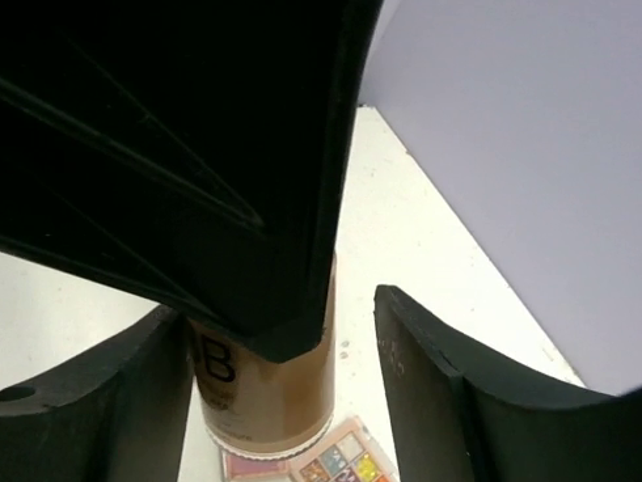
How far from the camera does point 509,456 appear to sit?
6.2 cm

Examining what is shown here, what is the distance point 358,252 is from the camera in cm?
53.3

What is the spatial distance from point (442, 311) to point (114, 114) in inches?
19.49

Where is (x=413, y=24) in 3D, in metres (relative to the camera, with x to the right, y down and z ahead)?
(0.113, -0.265, 0.624)

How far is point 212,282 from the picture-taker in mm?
87

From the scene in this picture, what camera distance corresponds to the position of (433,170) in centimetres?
64.7

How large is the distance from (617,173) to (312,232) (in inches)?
19.08

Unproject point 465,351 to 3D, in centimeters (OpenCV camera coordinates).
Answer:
(2.6, 2.0, 9.6)

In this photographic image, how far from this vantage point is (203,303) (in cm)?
9.2

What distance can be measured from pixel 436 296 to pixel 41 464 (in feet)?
1.654

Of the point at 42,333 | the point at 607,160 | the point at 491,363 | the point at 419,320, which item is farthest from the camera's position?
the point at 607,160

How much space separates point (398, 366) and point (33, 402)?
77 millimetres

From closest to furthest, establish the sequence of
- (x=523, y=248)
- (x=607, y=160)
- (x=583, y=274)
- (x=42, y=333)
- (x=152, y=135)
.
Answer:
(x=152, y=135) < (x=42, y=333) < (x=607, y=160) < (x=583, y=274) < (x=523, y=248)

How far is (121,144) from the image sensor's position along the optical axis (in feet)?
0.207

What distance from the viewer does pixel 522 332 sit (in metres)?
0.553

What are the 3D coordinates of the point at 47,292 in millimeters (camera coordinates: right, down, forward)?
(-209, 40, 382)

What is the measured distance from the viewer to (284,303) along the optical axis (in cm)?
9.1

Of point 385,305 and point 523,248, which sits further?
point 523,248

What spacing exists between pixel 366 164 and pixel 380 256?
13.8cm

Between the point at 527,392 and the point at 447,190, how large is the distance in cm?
57.9

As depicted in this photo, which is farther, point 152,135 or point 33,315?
point 33,315

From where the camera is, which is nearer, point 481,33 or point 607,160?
point 607,160

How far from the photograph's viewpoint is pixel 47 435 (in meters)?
0.056
